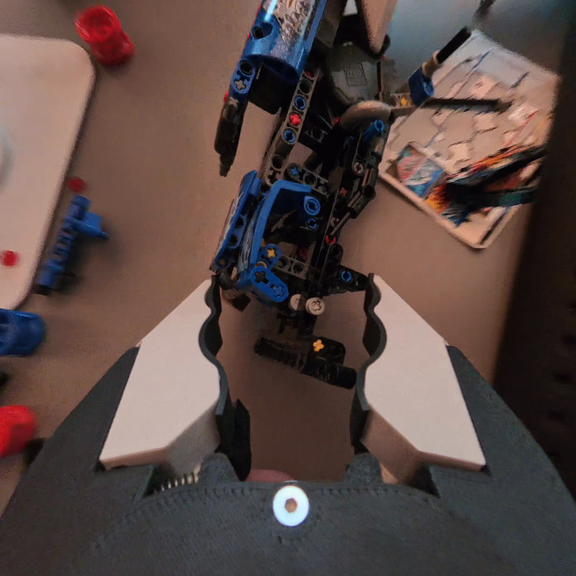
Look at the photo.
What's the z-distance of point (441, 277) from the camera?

192 mm.

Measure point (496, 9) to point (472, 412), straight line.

325 mm.

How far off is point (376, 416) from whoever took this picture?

66 mm.

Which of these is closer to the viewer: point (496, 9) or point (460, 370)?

Point (460, 370).

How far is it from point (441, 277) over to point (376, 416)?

156 mm.

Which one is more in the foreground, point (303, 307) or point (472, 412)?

Point (472, 412).

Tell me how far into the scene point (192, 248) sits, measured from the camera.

205 mm.

